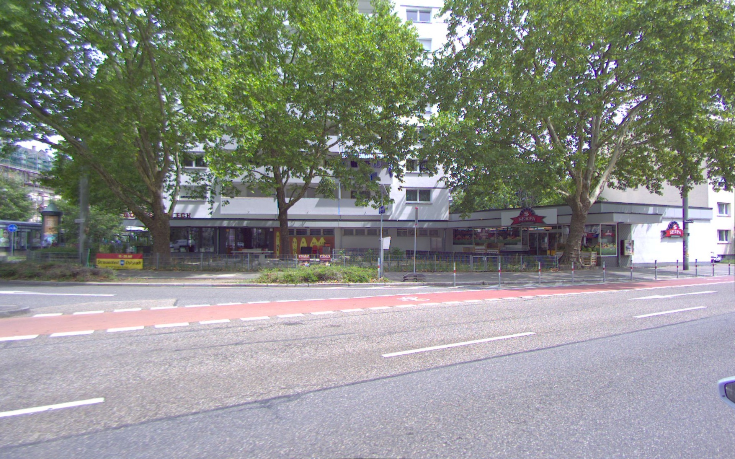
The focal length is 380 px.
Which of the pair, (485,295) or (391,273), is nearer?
(485,295)

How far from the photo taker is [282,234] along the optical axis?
28.6 metres

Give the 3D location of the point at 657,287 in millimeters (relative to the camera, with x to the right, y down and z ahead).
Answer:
(9689, 1783, 12737)

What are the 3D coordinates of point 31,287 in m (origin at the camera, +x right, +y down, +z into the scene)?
(-10.50, 1.64, 11.70)

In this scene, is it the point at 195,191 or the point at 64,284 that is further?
the point at 195,191

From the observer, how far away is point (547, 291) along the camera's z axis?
1141cm

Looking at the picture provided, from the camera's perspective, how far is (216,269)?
18.9 m

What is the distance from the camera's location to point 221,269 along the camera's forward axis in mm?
19000

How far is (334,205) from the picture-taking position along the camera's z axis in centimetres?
3407

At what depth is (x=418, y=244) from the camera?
35091 mm

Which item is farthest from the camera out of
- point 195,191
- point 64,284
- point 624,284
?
point 195,191

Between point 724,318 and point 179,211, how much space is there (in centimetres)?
3333

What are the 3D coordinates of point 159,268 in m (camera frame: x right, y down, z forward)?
(-10.75, 1.79, 19.19)

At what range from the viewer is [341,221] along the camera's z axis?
107ft

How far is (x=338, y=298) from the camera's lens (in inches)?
379

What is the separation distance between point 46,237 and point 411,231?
3025 cm

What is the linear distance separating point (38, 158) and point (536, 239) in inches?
3655

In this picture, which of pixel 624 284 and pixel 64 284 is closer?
pixel 64 284

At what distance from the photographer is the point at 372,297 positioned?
32.6 feet

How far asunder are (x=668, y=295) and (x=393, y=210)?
83.4 ft

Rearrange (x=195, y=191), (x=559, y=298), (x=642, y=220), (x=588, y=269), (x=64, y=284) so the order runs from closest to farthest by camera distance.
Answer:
(x=559, y=298) → (x=64, y=284) → (x=588, y=269) → (x=642, y=220) → (x=195, y=191)

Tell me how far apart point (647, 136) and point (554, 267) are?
1010 centimetres

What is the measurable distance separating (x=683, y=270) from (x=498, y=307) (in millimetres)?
20133
